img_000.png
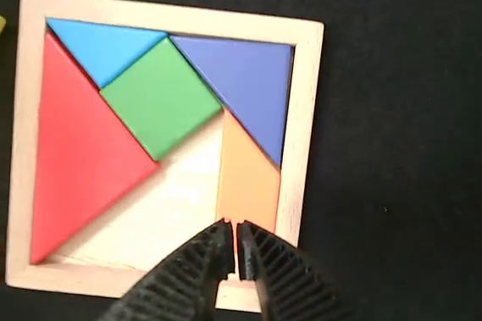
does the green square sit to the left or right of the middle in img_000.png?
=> Left.
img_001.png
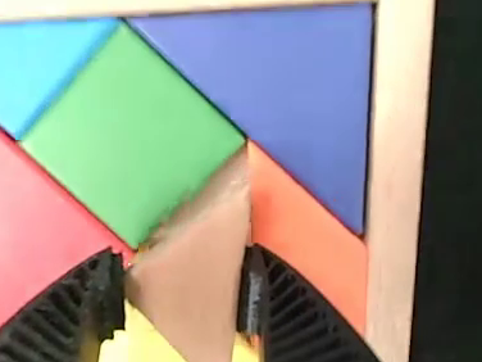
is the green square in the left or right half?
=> Left.
